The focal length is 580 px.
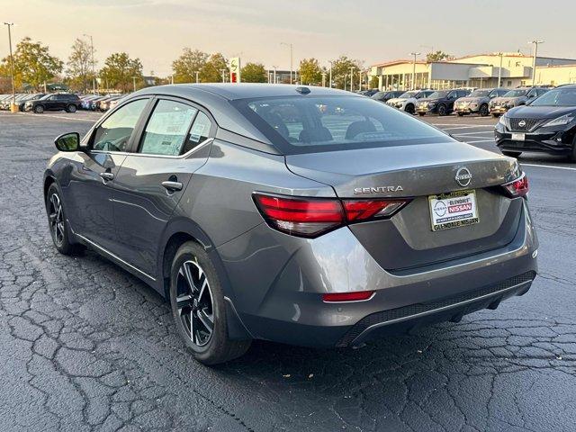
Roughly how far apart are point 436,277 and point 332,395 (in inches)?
33.4

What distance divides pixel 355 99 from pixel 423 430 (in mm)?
2323

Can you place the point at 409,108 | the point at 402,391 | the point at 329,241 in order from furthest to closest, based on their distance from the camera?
1. the point at 409,108
2. the point at 402,391
3. the point at 329,241

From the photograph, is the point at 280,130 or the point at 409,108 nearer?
the point at 280,130

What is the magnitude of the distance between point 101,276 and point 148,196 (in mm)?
1651

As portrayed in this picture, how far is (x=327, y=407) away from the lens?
2.94 metres

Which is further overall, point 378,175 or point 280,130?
point 280,130

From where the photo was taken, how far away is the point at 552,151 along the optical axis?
12312 mm

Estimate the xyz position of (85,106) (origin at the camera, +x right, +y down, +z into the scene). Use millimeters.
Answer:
(-19478, -10541, 55531)

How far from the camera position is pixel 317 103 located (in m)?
3.84

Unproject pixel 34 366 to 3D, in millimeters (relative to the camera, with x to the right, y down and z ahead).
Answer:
(-1492, 888, 3393)

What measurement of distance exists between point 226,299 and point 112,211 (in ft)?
5.30

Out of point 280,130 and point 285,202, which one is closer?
point 285,202

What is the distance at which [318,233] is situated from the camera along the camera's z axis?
2.64 m

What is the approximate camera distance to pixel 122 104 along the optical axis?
4.54 m

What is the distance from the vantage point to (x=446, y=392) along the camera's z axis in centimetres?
307

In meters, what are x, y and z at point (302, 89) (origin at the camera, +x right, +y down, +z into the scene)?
(0.10, -0.89, 4.06)

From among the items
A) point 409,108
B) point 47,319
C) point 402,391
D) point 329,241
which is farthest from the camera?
point 409,108

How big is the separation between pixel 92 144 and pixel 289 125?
2165mm

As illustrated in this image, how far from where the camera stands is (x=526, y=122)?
40.8 ft

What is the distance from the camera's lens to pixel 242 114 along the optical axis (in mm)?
3344

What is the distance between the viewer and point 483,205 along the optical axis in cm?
306

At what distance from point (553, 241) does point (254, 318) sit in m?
4.37
